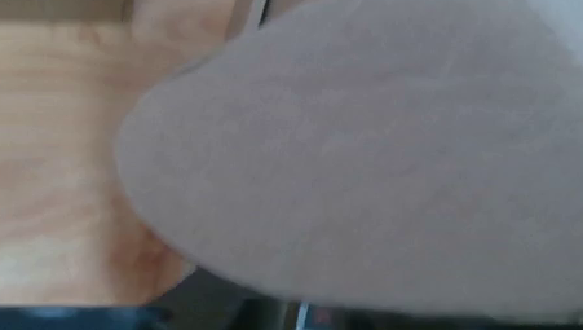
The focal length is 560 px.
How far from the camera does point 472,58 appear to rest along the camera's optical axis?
6.6 cm

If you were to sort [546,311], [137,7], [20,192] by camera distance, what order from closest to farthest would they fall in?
[546,311] < [20,192] < [137,7]

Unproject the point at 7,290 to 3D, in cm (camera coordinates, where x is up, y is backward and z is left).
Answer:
(-5.0, -22.8, 11.3)

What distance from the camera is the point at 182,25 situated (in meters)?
0.271

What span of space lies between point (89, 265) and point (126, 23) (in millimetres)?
111

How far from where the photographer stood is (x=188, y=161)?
0.240ft

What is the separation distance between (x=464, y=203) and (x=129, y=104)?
21.9cm

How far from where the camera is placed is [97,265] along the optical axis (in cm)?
24.1

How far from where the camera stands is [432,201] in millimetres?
61

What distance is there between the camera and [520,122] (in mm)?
61

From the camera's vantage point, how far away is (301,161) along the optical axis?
0.067 m

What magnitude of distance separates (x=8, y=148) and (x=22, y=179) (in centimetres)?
1.4

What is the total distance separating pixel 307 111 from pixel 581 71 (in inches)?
1.27

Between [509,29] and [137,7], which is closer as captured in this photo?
[509,29]

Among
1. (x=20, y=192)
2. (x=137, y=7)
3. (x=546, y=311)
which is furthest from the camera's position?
(x=137, y=7)

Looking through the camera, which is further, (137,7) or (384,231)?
(137,7)

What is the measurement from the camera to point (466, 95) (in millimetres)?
64

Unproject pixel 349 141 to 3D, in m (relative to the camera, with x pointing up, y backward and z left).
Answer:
(0.003, -0.066, -0.007)

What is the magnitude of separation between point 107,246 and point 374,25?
0.658 feet

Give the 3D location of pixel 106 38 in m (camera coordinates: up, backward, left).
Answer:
(0.058, -0.257, 0.085)

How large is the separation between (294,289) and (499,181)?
0.025m

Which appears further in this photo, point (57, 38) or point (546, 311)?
point (57, 38)

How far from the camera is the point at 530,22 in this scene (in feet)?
0.217
